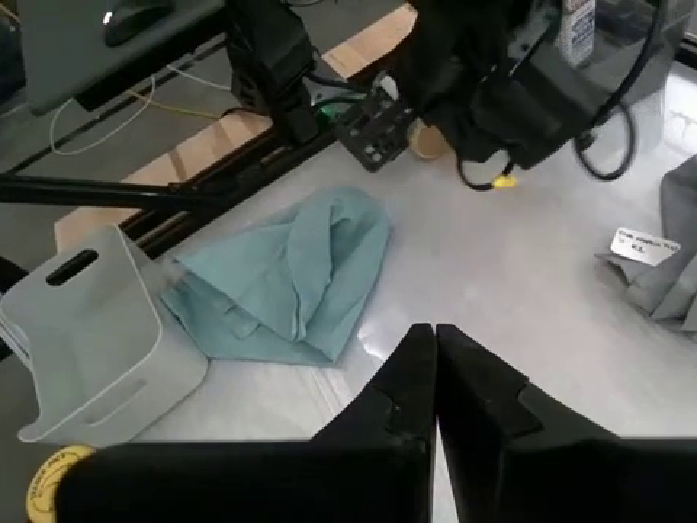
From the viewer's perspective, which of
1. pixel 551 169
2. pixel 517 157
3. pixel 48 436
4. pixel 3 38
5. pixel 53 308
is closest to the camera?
pixel 517 157

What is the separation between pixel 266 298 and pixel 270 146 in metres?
0.230

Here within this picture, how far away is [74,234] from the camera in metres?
0.675

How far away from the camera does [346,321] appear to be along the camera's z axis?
435 millimetres

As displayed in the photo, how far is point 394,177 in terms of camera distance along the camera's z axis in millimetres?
526

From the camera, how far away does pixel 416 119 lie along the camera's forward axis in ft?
1.318

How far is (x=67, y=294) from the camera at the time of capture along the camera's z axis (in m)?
0.530

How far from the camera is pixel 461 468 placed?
7.9 centimetres

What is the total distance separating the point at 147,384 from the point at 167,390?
0.079 ft

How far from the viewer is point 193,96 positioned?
2571mm

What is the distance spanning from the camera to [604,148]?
447 mm

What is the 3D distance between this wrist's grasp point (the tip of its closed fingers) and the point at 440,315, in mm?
315

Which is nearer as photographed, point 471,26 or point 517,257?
point 471,26

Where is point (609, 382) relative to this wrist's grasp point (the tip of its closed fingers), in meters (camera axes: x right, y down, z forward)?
(0.175, 0.072, 0.226)

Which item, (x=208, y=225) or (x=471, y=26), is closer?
(x=471, y=26)

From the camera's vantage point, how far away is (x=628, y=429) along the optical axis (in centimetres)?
31.3

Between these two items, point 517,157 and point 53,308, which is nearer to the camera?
point 517,157

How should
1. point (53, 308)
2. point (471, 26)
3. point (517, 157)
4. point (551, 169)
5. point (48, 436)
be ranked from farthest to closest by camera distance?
point (53, 308), point (551, 169), point (48, 436), point (517, 157), point (471, 26)

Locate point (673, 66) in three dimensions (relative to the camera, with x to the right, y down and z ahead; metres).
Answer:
(0.349, -0.210, 0.470)

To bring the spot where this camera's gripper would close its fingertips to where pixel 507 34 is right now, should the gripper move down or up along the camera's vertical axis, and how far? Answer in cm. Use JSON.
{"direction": "up", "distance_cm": 14.7}

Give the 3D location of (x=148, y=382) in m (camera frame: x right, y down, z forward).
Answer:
(-0.169, 0.103, 0.415)

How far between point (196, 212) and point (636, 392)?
487mm

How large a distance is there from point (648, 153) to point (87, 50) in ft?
3.005

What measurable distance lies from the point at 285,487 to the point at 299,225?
0.438 metres

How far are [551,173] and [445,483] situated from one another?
30.7 cm

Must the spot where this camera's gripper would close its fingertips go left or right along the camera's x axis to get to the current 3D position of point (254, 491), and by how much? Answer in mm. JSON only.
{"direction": "left", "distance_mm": 28}

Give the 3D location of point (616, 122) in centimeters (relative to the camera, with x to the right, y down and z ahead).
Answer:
(27.7, -14.3, 45.8)
